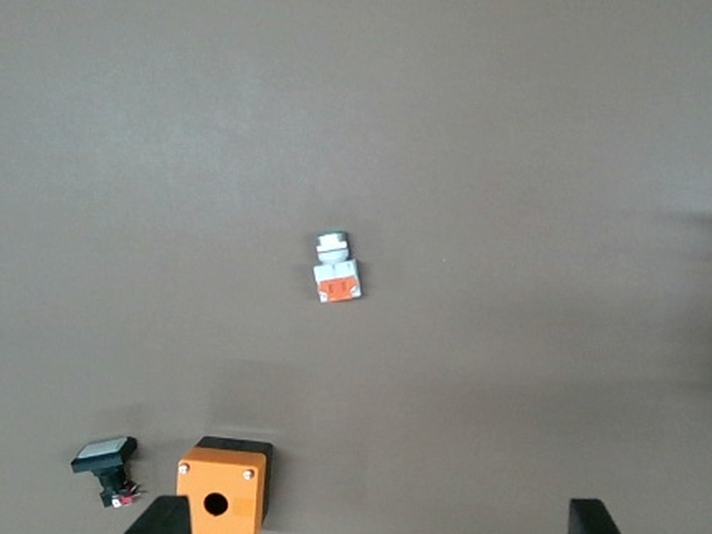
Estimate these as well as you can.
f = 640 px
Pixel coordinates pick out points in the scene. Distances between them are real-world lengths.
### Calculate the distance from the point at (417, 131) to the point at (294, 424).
They're about 0.30 m apart.

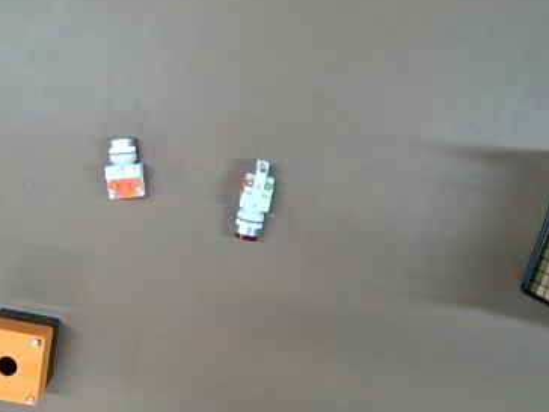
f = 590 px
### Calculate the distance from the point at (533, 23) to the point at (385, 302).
They're about 0.32 m apart.

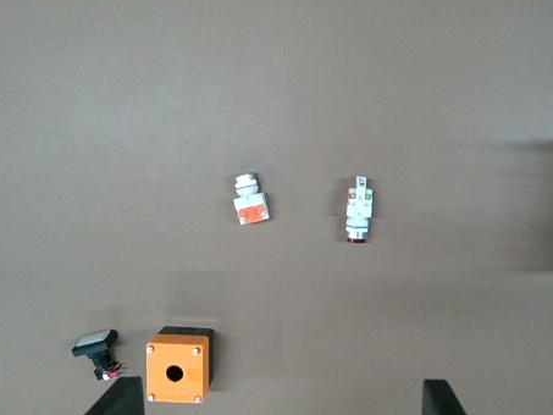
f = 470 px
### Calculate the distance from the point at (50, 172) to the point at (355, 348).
They're about 0.47 m apart.

